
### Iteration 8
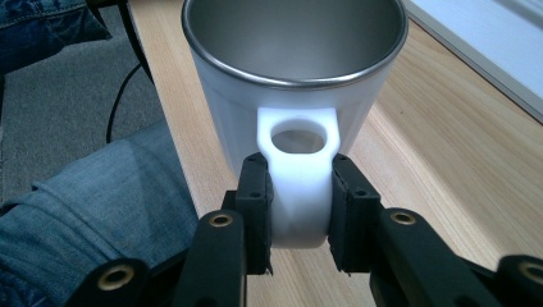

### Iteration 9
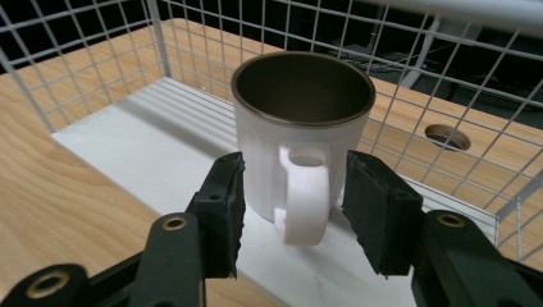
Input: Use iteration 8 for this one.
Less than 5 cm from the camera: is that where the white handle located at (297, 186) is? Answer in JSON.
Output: {"estimate": false}
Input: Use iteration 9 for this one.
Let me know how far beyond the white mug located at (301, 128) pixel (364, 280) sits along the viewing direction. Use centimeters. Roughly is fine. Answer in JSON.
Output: {"estimate_cm": 5}
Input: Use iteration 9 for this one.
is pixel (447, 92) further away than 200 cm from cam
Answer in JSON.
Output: {"estimate": false}
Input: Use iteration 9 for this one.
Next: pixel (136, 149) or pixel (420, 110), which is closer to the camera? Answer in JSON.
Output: {"estimate": "pixel (136, 149)"}
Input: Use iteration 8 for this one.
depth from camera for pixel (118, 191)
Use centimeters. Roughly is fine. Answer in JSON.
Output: {"estimate_cm": 27}
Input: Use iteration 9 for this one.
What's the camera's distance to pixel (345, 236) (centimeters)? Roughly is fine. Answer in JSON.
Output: {"estimate_cm": 21}
